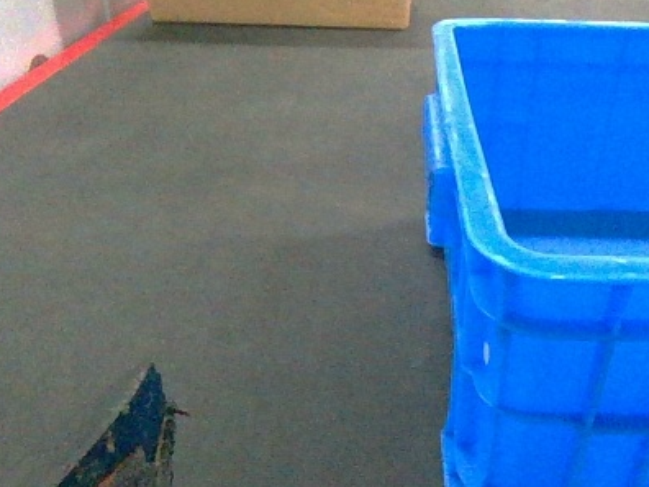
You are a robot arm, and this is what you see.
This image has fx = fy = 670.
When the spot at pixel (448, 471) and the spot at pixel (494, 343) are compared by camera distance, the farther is the spot at pixel (448, 471).
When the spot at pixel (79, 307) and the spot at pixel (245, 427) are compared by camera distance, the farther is the spot at pixel (79, 307).
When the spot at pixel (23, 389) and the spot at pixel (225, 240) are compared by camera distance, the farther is the spot at pixel (225, 240).
